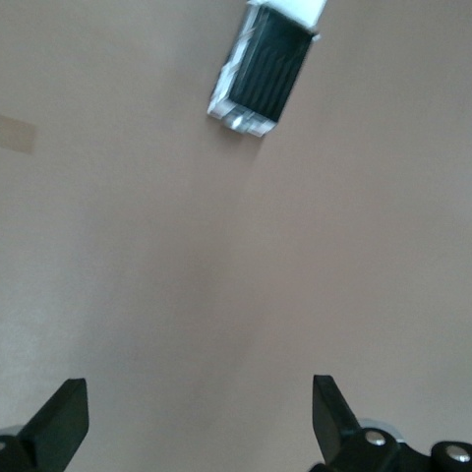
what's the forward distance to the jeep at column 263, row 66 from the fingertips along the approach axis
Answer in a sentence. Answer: The forward distance from the fingertips along the tool axis to the jeep at column 263, row 66 is 115 millimetres.
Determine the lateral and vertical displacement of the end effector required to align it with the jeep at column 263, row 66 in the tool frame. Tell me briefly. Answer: Shift 36 millimetres right and 174 millimetres up.
